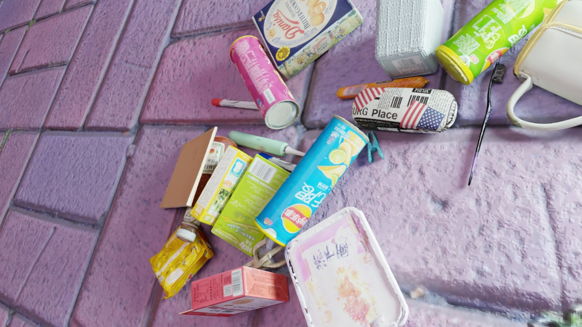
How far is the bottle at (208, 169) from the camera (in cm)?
77.7
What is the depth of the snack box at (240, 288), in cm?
64.3
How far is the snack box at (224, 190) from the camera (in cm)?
74.4
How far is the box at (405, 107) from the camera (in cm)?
64.4
